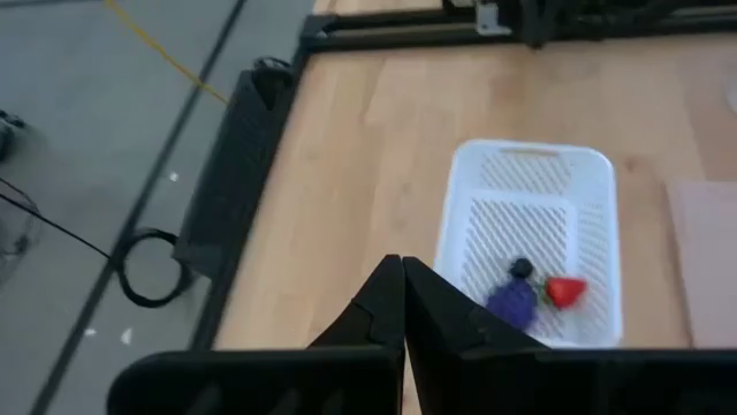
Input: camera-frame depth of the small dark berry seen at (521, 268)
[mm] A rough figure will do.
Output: The small dark berry seen at (521, 268) sits about 387 millimeters away.
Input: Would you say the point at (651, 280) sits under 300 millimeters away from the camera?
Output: No
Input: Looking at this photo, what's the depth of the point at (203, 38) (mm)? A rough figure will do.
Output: Its depth is about 2210 millimeters.
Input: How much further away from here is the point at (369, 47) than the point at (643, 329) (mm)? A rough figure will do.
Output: My estimate is 265 millimeters.
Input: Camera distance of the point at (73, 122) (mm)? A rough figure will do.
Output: That's 2070 millimeters.
